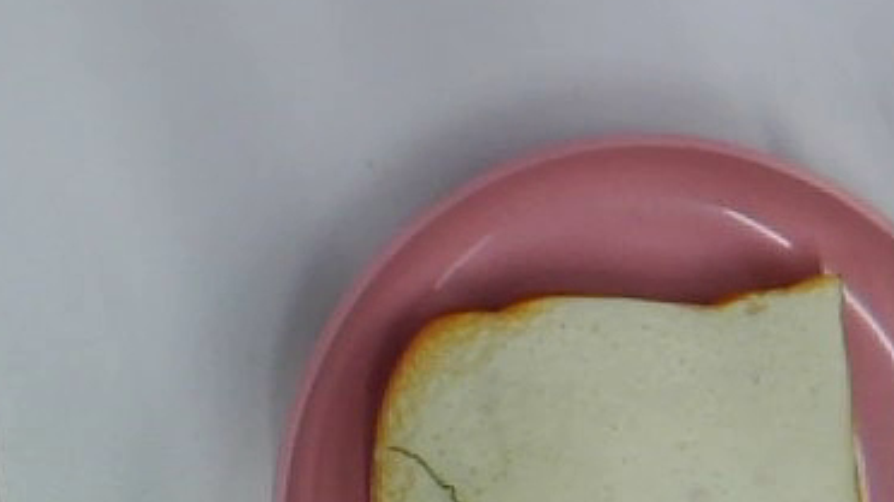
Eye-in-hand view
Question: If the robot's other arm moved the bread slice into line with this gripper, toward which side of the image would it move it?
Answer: left

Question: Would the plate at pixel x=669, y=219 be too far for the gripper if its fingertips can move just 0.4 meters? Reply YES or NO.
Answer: NO

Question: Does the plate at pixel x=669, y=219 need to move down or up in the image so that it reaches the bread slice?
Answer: down

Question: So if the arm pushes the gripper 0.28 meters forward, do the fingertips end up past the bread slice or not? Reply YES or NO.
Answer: YES

